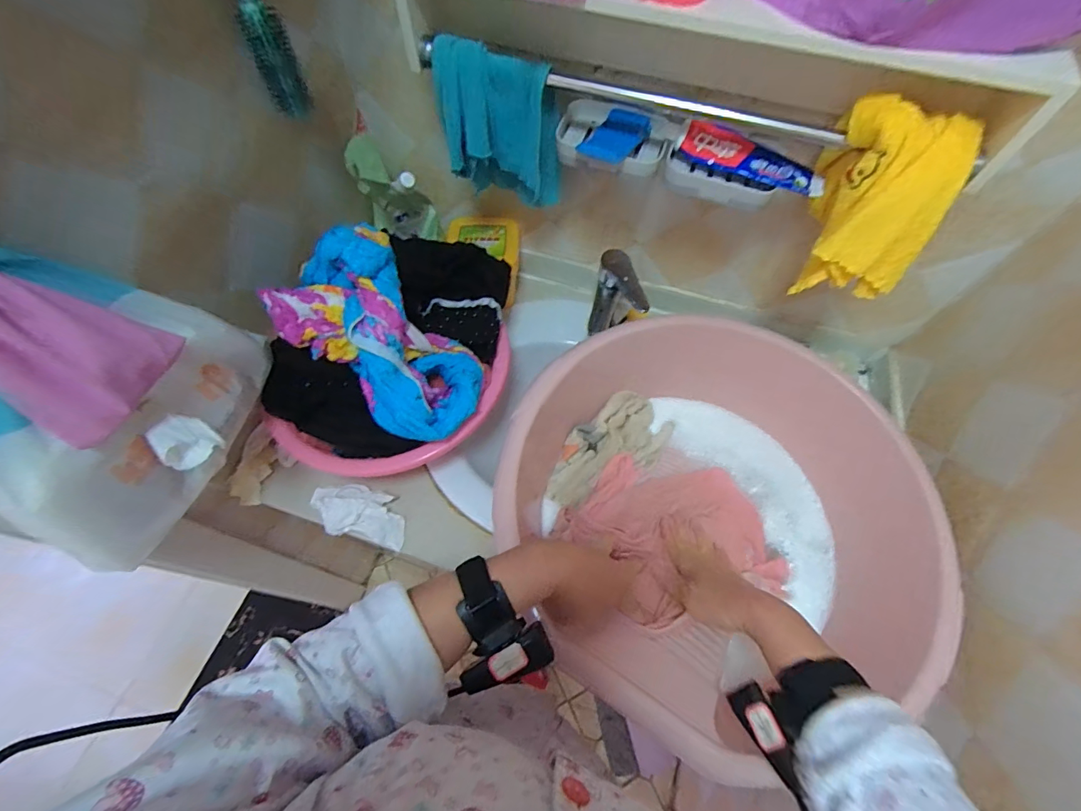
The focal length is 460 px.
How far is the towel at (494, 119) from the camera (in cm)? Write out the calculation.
Endpoints: (479, 42), (479, 190)
Physical span ≈ 17.8 cm
Apparent span = 190 - 42 = 148 px
Distance from the camera = focal length · physical span / apparent span = 460 · 17.8 / 148 = 55.3 cm
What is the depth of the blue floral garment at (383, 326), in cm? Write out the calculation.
Endpoints: (258, 293), (507, 293)
Physical span ≈ 29.0 cm
Apparent span = 507 - 258 = 249 px
Distance from the camera = focal length · physical span / apparent span = 460 · 29.0 / 249 = 53.6 cm
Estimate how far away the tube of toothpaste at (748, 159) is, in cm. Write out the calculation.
Endpoints: (682, 137), (822, 185)
Physical span ≈ 16.6 cm
Apparent span = √((822 - 682)² + (185 - 137)²) = 148 px
Distance from the camera = focal length · physical span / apparent span = 460 · 16.6 / 148 = 51.6 cm
